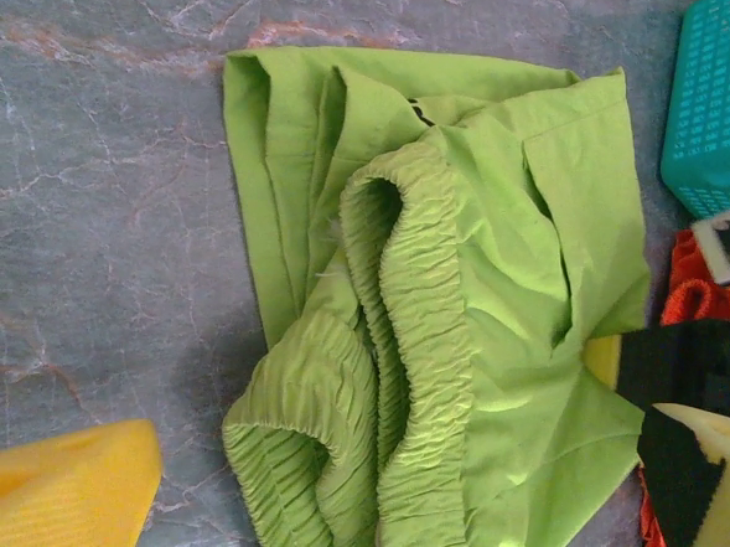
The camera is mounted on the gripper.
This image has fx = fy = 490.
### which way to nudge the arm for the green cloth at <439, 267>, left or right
Right.

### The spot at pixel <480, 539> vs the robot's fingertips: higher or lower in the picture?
Lower.

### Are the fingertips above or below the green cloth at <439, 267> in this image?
Below.

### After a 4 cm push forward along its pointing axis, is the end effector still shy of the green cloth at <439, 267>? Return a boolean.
True

